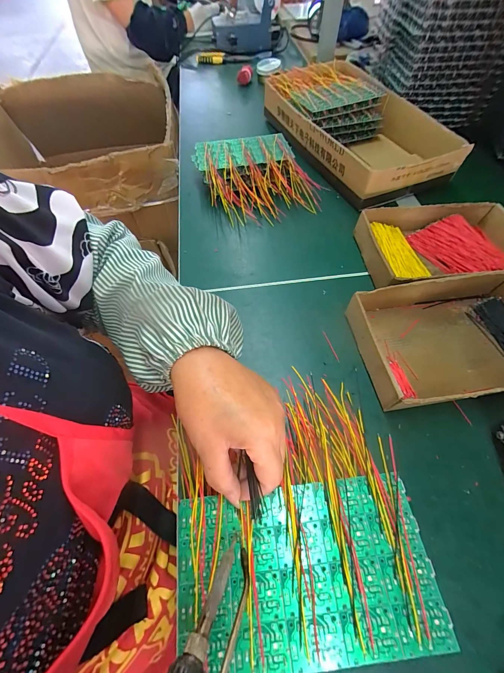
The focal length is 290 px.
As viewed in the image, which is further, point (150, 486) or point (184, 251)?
point (184, 251)

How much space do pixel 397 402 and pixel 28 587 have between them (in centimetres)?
31.4

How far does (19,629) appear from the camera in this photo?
0.498 ft

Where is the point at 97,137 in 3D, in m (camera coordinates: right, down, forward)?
(-0.483, -0.623, 0.907)

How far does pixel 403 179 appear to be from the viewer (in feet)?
1.591

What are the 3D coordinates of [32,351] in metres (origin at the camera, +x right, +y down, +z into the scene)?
(-0.137, 0.009, 0.181)

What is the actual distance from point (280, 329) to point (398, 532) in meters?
0.248

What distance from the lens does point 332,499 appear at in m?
0.225

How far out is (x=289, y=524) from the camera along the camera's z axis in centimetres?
21.7

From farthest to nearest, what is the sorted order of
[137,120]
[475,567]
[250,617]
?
1. [137,120]
2. [475,567]
3. [250,617]

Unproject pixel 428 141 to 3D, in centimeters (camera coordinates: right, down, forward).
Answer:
(34.9, -38.7, 57.5)

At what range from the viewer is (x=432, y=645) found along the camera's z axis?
0.592ft

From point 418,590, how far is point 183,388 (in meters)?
0.209

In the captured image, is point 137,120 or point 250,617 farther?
point 137,120

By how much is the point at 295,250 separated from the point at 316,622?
433 millimetres

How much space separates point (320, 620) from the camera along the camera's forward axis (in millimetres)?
189

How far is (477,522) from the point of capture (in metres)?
0.274

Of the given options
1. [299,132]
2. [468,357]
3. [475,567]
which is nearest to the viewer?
[475,567]

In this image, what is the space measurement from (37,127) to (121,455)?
1126 mm

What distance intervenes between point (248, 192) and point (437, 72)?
45.4 cm

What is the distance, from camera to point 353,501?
22.4 centimetres

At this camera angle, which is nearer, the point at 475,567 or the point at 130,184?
the point at 475,567

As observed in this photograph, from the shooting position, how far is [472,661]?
8.92 inches
